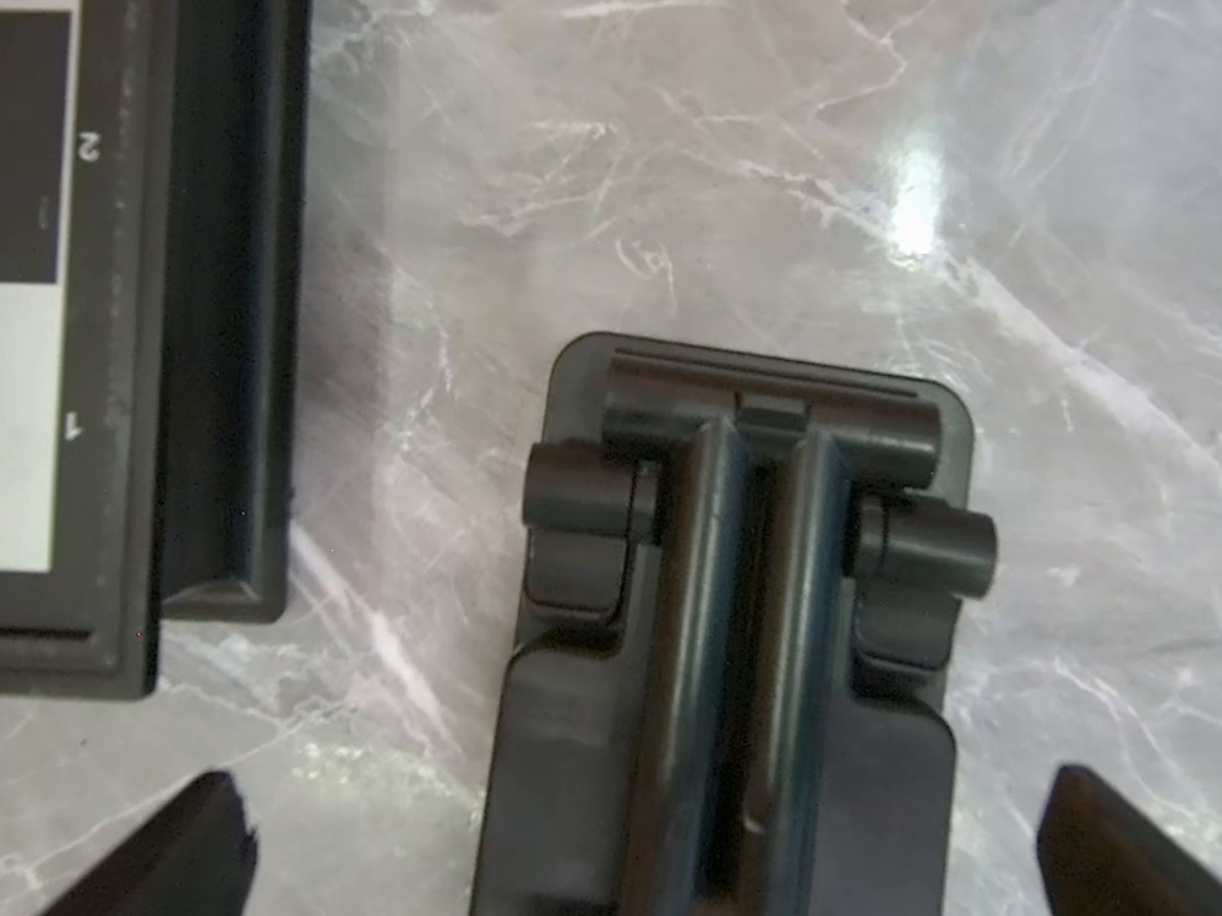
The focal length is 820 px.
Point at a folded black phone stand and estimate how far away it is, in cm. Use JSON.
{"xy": [721, 708], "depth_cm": 11.5}
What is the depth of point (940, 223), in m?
0.143
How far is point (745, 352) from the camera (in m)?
0.144
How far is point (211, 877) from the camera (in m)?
0.085
